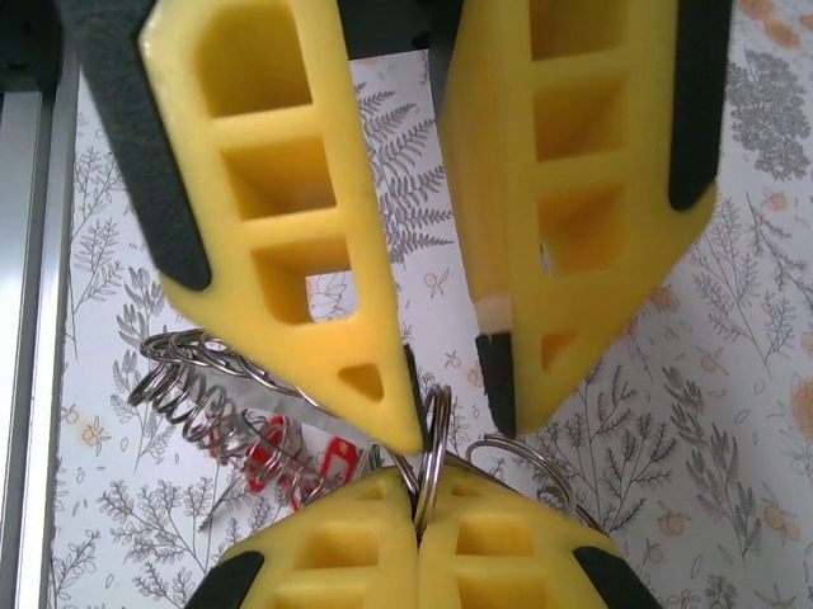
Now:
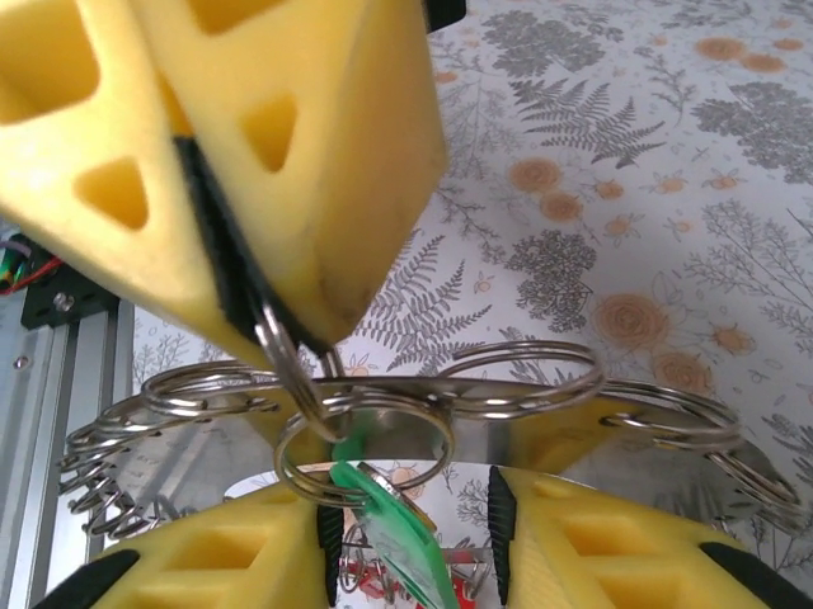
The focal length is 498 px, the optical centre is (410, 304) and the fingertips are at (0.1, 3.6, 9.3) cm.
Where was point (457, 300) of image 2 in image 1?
[437, 192]
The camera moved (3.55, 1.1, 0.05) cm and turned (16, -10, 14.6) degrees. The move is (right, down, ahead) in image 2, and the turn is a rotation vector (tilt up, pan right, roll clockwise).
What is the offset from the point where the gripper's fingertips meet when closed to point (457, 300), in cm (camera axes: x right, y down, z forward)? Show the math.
Same point in image 1: (437, 192)
Lens distortion: small
Without the rotation = (437, 192) rotated by (-16, 10, -14.6) degrees = (512, 317)
Shift in x = 512 − 457 = 55 px
Pixels from centre = 512 − 410 = 102 px
Depth = (focal length × move right − pixels from centre × move ahead) / shift = (498 × 3.55 − 102 × 0.05) / 55 = (1767.9 − 5.1) / 55 = 1762.8 / 55 = 32.1 cm
Right of the camera = (x − centre x) × depth / focal length = (457 − 410) × 32.1 / 498 = 3.0 cm
Down from the camera = (y − centre y) × depth / focal length = (300 − 304) × 32.1 / 498 = -0.3 cm
From the fingertips = (right, down, depth) − fingertips = (3.0, -0.3, 32.1) − (0.1, 3.6, 9.3) = (2.9, -3.9, 22.8) cm
Between the fingers? no
